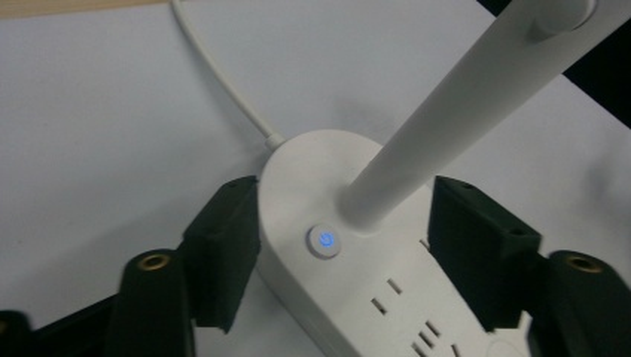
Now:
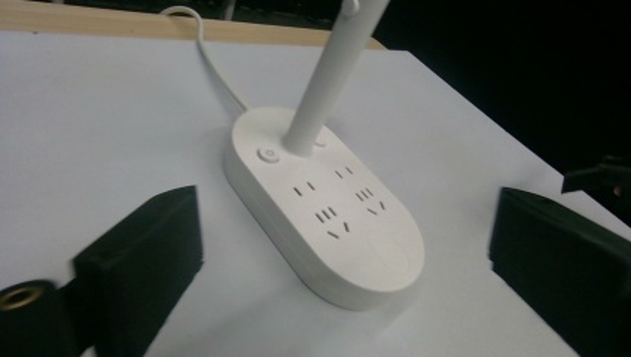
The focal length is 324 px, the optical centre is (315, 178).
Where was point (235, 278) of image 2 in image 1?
out of view
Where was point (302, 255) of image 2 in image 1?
out of view
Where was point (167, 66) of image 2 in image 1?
[133, 62]
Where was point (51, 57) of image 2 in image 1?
out of view
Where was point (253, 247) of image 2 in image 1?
out of view
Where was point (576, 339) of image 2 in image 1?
on the gripper
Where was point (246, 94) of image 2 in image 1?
[259, 93]
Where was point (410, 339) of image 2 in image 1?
out of view
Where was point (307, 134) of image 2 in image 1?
[386, 206]
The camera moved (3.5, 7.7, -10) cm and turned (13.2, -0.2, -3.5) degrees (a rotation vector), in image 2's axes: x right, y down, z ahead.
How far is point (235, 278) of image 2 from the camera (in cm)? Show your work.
In image 1: out of view, so can't triangulate
Depth by eye ≈ 19.4 cm
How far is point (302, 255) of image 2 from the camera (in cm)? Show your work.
In image 1: out of view, so can't triangulate
Depth by eye ≈ 20.0 cm
